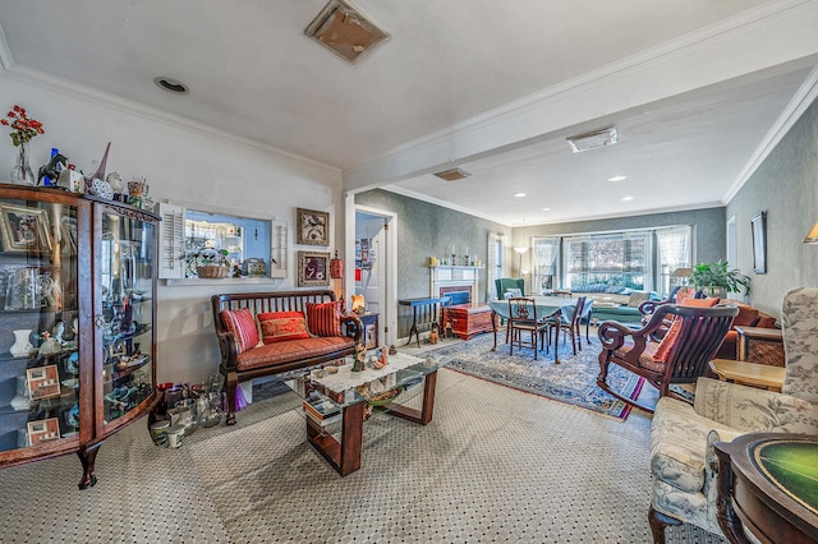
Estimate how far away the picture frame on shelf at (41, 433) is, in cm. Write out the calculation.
Edge pixels: (27, 434), (59, 428)
Real span ~ 18.3 cm
Span in pixels = sqrt((59 - 27)**2 + (434 - 428)**2) = 33 px
Focal length ~ 310 px
Distance = focal length * real span / span in pixels = 310 * 18.3 / 33 = 171.9 cm
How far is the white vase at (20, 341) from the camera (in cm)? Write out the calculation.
Edge pixels: (21, 329), (21, 358)
Real span ~ 16.9 cm
Span in pixels = 358 - 329 = 29 px
Distance = focal length * real span / span in pixels = 310 * 16.9 / 29 = 180.7 cm
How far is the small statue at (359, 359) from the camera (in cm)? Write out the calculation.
Edge pixels: (360, 343), (357, 371)
Real span ~ 22.3 cm
Span in pixels = sqrt((360 - 357)**2 + (371 - 343)**2) = 28 px
Distance = focal length * real span / span in pixels = 310 * 22.3 / 28 = 246.9 cm
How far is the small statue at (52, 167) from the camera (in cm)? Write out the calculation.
Edge pixels: (61, 153), (44, 184)
Real span ~ 21.9 cm
Span in pixels = sqrt((61 - 44)**2 + (184 - 153)**2) = 35 px
Distance = focal length * real span / span in pixels = 310 * 21.9 / 35 = 194.0 cm
